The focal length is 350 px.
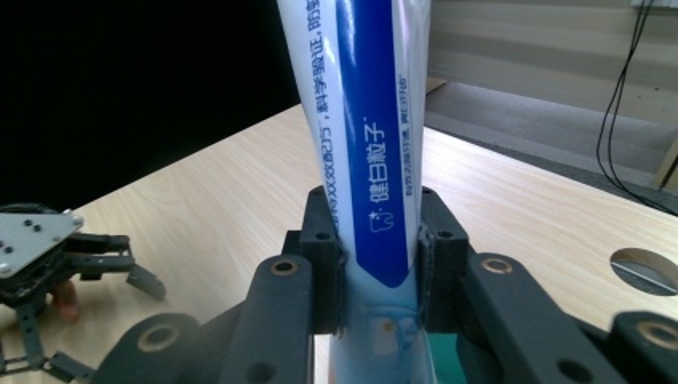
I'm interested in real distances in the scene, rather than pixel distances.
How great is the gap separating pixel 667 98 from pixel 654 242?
1131mm

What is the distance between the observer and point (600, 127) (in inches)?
50.58

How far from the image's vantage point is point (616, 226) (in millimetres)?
331

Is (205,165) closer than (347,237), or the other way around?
(347,237)

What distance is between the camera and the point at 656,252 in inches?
11.94

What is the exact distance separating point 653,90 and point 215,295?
142.4 centimetres

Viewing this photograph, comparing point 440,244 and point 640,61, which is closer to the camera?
point 440,244

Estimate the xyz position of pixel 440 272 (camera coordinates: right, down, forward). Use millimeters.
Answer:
(23, 18, 79)

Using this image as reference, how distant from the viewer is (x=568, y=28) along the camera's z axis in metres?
1.179

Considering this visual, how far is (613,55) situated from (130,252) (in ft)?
4.752

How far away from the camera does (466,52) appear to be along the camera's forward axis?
4.979 ft

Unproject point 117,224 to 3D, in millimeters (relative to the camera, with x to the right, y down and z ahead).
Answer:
(-293, 44, 459)

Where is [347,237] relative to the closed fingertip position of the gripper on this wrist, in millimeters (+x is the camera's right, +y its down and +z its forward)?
(-7, 4, -31)

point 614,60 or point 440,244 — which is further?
point 614,60

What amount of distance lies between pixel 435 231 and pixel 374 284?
0.74 inches

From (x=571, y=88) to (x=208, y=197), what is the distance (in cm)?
137.0

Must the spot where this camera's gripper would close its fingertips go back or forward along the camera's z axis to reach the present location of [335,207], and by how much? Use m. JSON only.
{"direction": "back", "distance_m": 0.031}

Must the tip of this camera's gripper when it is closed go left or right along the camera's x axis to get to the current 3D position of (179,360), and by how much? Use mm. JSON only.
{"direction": "left", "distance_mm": 32}

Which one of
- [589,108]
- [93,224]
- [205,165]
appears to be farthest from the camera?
[589,108]

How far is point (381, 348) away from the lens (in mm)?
83

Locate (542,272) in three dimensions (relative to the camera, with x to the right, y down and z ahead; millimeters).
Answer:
(180, 72, 304)

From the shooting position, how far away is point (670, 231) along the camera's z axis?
0.319 metres

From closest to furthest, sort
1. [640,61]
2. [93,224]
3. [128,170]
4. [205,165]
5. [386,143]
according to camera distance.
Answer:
[386,143] → [93,224] → [205,165] → [128,170] → [640,61]

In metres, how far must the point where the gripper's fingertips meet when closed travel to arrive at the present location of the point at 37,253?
0.270

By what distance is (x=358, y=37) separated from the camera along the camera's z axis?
0.070 metres

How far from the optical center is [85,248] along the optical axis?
32.2cm

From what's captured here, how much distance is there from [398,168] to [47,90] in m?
0.853
